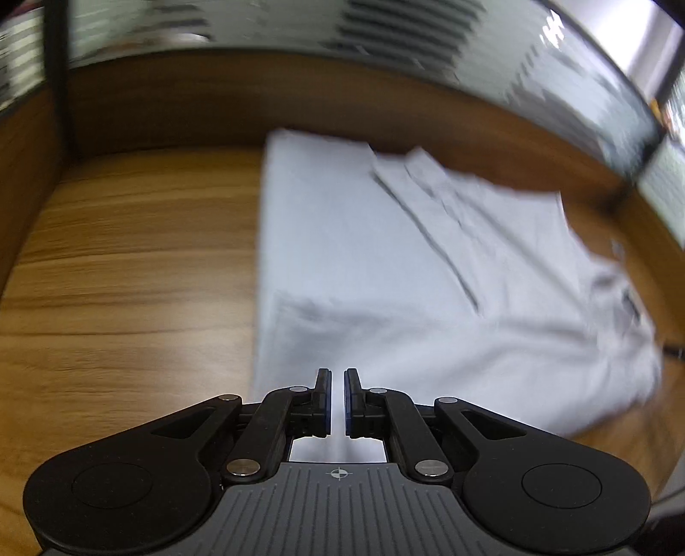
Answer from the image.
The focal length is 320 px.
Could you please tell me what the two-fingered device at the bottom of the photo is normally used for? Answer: Gripping and picking up objects
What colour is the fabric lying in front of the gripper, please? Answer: The fabric is white.
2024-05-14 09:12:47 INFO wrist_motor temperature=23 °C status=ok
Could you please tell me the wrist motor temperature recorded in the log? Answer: 23 °C
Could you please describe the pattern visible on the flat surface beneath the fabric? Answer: It has a streaky wood grain pattern.
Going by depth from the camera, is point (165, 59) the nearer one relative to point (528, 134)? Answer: yes
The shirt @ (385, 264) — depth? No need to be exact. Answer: 27 cm
